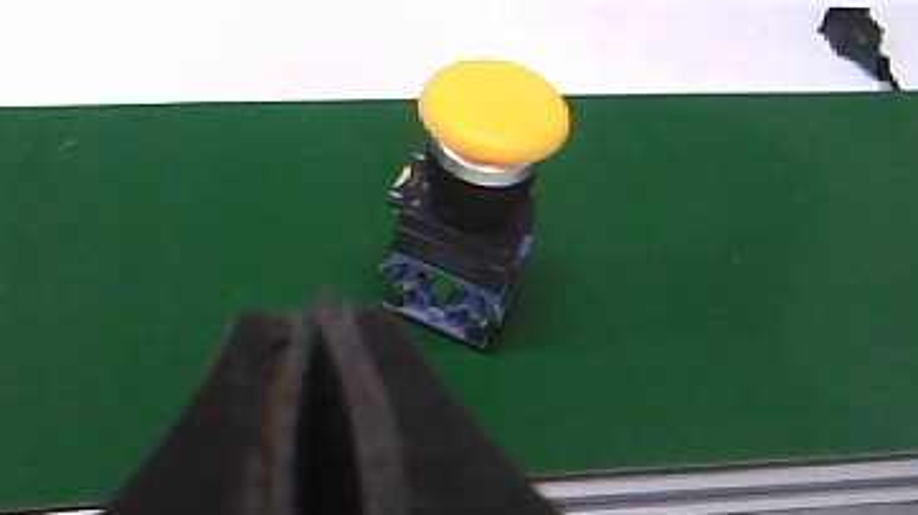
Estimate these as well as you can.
the yellow button - width - 4 centimeters
the yellow button range from camera - 33 centimeters
